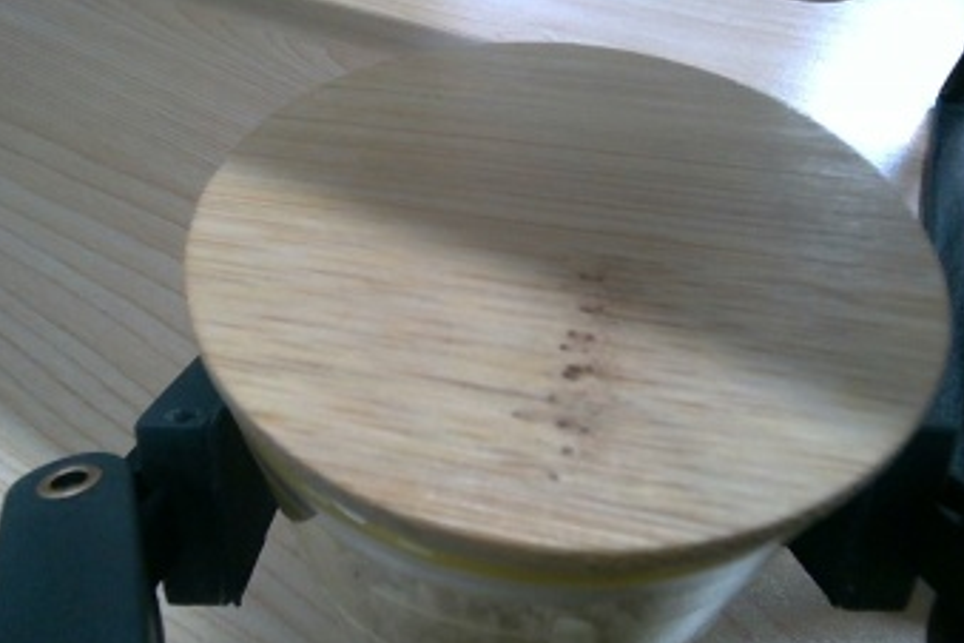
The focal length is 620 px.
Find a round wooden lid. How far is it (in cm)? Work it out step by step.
Location: (564, 294)
Edge pixels: (210, 180), (888, 455)
Size in the image = sqrt((888 - 210)^2 + (455 - 180)^2) = 732 px
Physical size: about 5.3 cm
Depth = focal length * physical size / size in the image = 620 * 5.3 / 732 = 4.5 cm
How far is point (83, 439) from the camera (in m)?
0.14
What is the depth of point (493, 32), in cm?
27.0
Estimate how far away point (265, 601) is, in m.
0.11
